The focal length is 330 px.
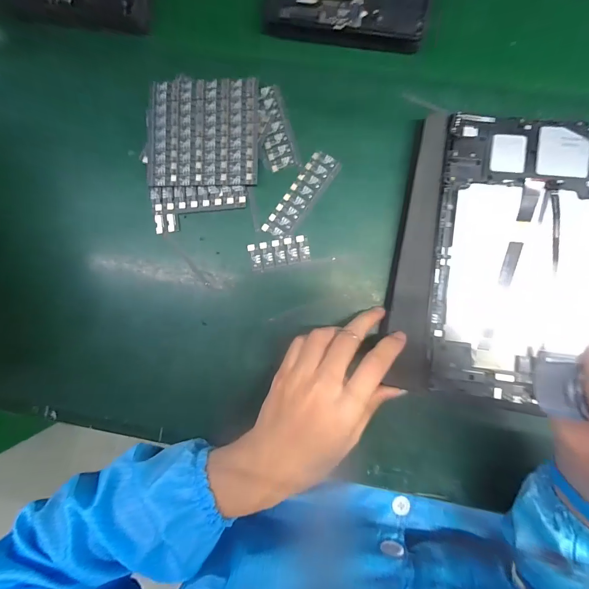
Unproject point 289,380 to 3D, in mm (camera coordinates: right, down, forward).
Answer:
(-4, 71, 272)

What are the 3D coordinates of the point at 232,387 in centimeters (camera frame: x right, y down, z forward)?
(-6.0, 9.1, 31.8)

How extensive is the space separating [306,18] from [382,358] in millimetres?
322

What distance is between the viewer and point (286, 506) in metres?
0.359

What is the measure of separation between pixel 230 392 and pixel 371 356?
14.6 cm

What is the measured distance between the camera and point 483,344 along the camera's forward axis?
286 mm

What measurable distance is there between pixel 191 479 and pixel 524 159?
0.394m

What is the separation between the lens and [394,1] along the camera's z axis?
0.302m

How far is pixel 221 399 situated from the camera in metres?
0.320

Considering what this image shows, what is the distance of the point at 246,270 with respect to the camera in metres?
0.323

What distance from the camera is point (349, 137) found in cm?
31.8

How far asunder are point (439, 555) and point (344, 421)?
20.2cm

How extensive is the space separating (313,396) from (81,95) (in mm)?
540

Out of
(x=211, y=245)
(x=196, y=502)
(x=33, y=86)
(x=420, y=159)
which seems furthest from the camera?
(x=33, y=86)

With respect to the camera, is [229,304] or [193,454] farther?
[229,304]

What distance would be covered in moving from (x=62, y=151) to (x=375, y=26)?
1.453 ft

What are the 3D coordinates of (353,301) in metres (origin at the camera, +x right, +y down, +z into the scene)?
(0.057, 0.007, 0.316)

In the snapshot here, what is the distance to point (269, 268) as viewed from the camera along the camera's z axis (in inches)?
12.65

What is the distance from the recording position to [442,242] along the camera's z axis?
0.954 feet

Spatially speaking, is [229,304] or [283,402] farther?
[229,304]

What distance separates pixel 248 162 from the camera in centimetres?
31.9

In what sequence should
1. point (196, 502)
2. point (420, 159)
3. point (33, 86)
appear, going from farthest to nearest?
1. point (33, 86)
2. point (420, 159)
3. point (196, 502)
